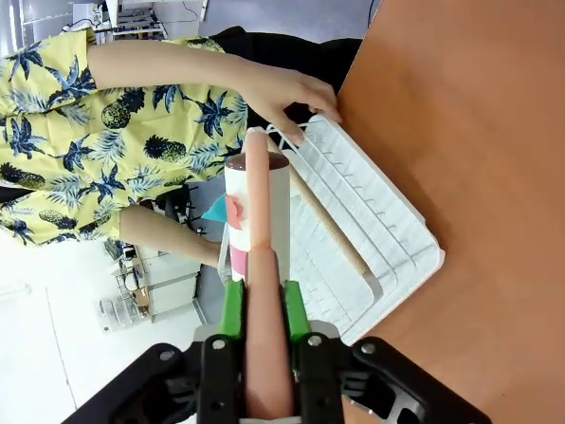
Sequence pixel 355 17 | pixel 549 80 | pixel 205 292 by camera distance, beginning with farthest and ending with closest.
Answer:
pixel 205 292 → pixel 355 17 → pixel 549 80

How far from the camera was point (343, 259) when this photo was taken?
23.80 inches

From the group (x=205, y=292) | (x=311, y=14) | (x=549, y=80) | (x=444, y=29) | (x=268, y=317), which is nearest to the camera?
(x=268, y=317)

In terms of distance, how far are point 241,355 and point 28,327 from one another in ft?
18.040

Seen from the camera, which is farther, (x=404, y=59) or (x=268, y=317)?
(x=404, y=59)

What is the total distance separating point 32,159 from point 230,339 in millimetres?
606

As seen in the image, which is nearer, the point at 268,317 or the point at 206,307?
the point at 268,317

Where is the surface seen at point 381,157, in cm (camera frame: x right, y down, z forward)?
(14.5, -7.9, 48.5)

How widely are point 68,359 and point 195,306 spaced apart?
7.501ft

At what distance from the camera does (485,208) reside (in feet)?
1.173

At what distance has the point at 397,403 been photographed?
8.9 cm

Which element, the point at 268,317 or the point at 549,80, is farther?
the point at 549,80

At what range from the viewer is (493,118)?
323 millimetres

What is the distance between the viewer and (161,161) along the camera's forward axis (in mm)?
624

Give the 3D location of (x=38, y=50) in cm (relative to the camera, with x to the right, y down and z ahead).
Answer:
(-40.6, -27.1, 42.6)

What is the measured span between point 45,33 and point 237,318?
496.1 centimetres

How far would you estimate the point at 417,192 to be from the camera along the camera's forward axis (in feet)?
1.456

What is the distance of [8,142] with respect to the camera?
1.529 ft

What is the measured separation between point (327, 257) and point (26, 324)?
17.203 feet

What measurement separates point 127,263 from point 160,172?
4392 millimetres

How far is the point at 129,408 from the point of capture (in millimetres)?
79

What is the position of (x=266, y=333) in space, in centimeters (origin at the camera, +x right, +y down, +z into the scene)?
(-0.5, 4.2, 11.4)

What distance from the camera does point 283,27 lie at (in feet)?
6.335
